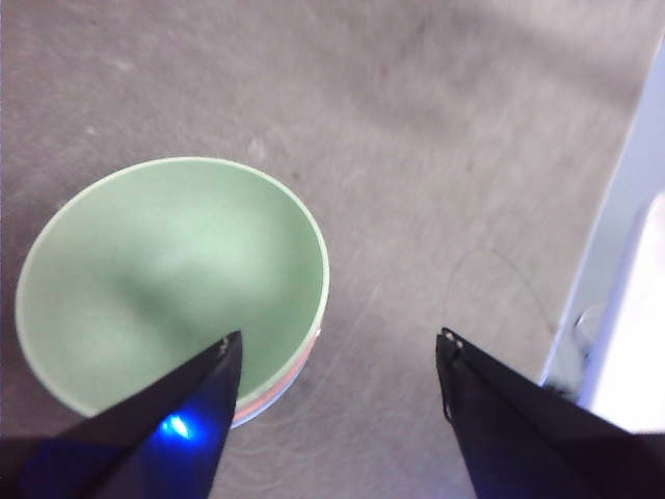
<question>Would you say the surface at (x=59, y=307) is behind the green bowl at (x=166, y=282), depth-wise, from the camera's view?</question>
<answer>No</answer>
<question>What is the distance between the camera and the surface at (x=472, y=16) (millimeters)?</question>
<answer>Around 555 millimeters</answer>
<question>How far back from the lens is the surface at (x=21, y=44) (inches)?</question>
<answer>Around 16.9 inches</answer>
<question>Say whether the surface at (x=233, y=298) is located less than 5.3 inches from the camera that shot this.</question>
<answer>No</answer>
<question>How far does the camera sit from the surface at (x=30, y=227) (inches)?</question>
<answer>Around 13.9 inches</answer>
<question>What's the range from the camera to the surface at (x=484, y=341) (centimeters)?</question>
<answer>Around 37.3 centimeters</answer>
